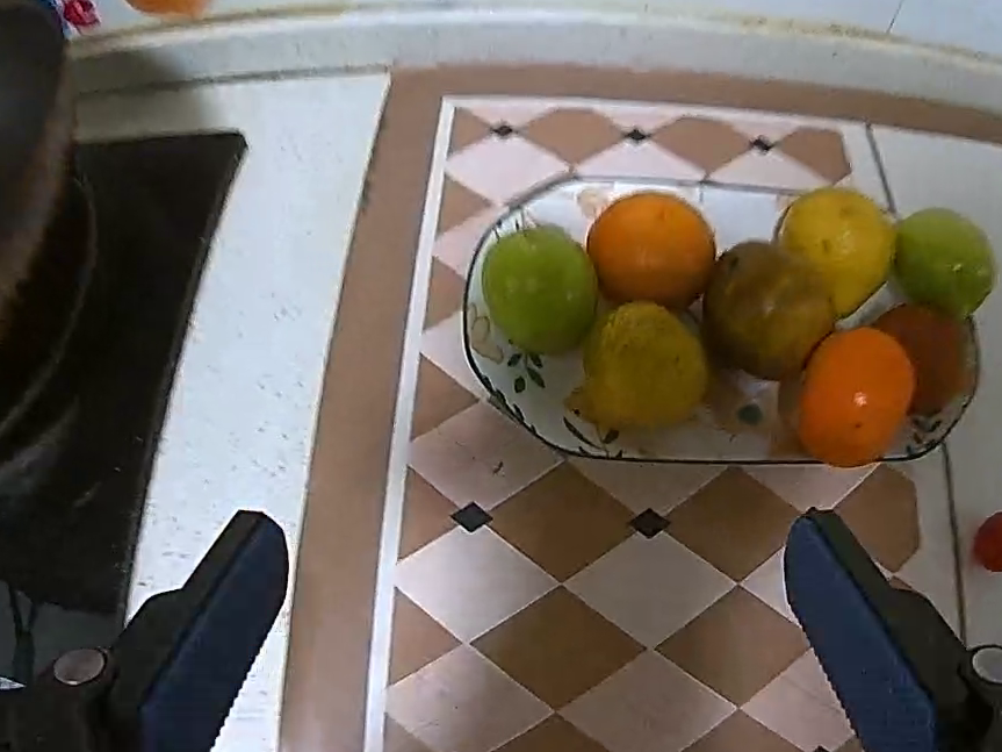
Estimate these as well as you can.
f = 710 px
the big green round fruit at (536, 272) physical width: 2 in.
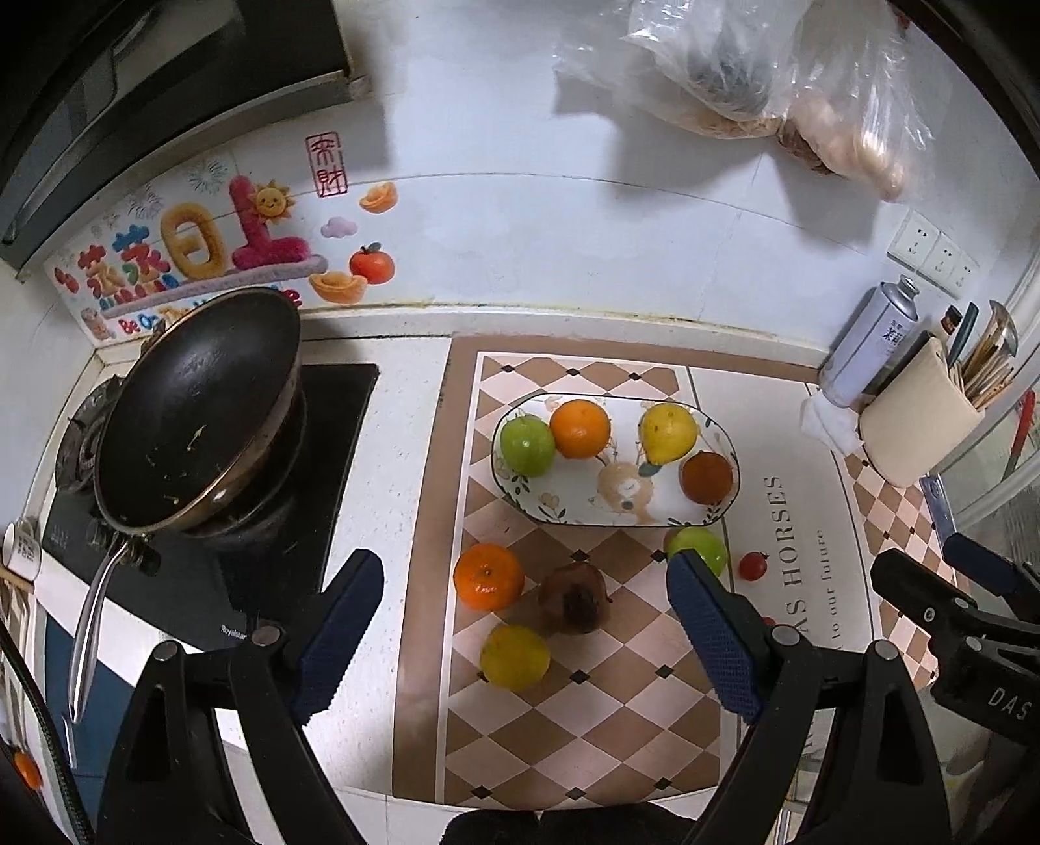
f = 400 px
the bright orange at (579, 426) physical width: 2 in.
